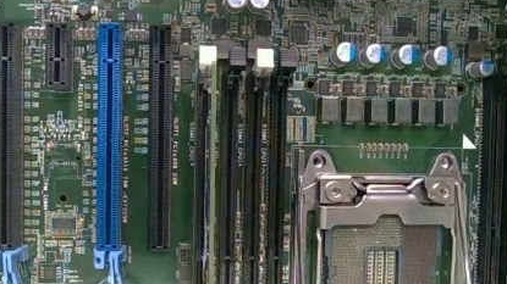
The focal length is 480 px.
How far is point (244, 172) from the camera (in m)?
0.202
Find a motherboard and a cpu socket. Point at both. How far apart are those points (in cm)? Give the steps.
Motherboard: pixel (292, 124), depth ≈ 20.4 cm
Cpu socket: pixel (381, 268), depth ≈ 20.6 cm
Difference in the image plane ≈ 7.3 cm
Depth difference = 20.6 − 20.4 = 0.2 cm
Total distance = √(difference in the image plane² + depth difference²) = √(7.3² + 0.2²) = 7.3 cm
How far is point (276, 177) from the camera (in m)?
0.202
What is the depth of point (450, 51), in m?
0.199
